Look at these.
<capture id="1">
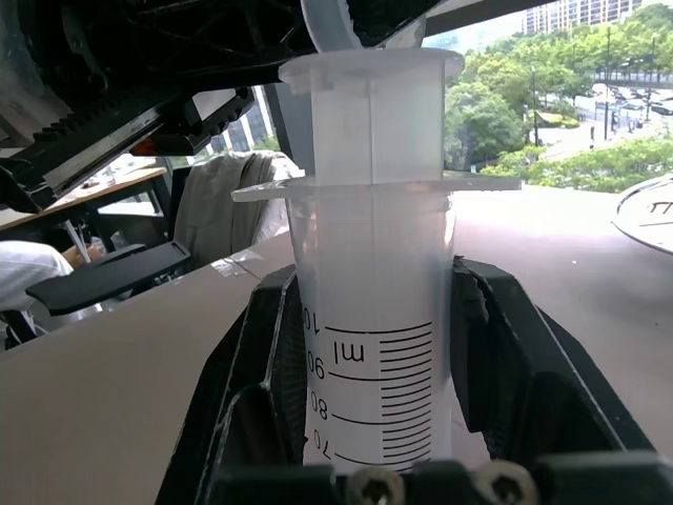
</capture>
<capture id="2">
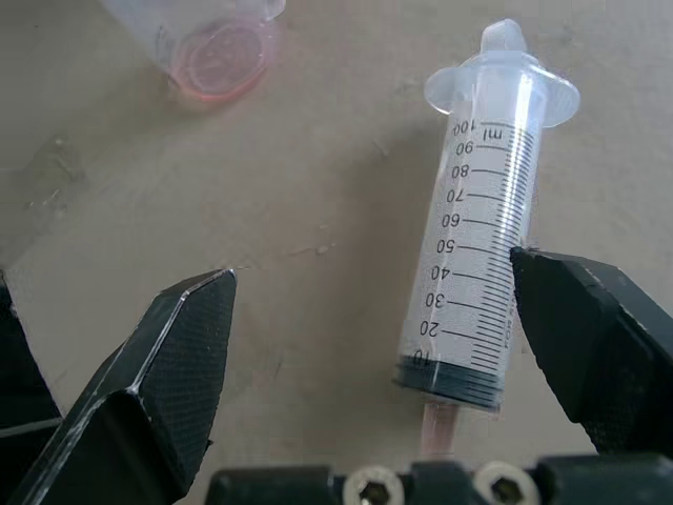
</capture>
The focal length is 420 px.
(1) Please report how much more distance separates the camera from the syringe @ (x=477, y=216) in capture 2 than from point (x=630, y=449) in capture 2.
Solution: It's 6.9 cm farther away.
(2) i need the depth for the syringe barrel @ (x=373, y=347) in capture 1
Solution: Somewhere near 8.2 cm.
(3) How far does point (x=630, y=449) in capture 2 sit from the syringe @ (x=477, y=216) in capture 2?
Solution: Roughly 8.0 cm in a straight line.
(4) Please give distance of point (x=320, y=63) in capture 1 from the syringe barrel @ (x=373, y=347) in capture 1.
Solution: My estimate is 5.3 cm.
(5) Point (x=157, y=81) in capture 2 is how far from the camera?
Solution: The camera is 21.2 cm from point (x=157, y=81) in capture 2.
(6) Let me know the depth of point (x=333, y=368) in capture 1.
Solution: Estimated at 8.5 cm.
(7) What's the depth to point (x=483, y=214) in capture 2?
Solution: Roughly 13.0 cm.
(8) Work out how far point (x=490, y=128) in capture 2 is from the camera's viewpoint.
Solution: Its depth is about 14.0 cm.
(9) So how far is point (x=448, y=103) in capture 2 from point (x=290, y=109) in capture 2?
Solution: Around 7.1 cm.
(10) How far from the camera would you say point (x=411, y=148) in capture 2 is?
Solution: It's roughly 16.8 cm from the lens.
